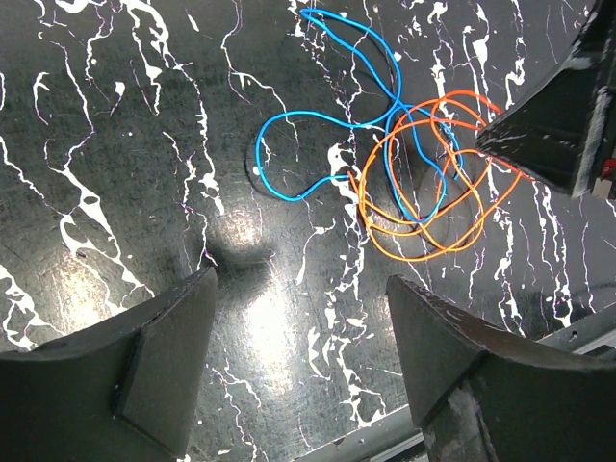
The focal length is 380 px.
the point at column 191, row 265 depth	0.23 m.
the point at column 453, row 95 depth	0.29 m.
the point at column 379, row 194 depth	0.27 m.
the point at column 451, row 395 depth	0.09 m.
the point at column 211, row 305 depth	0.14 m.
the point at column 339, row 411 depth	0.26 m.
